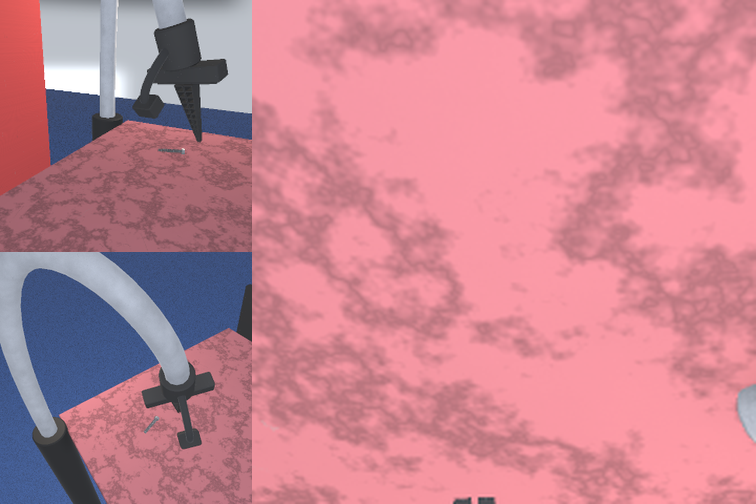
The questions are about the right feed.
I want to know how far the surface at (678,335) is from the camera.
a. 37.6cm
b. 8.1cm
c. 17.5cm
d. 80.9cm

c.

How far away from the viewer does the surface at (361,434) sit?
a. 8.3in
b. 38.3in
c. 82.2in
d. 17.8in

a.

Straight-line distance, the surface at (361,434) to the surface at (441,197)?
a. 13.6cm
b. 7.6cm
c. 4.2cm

b.

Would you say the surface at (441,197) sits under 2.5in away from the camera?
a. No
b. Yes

a.

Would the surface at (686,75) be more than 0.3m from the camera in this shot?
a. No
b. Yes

a.

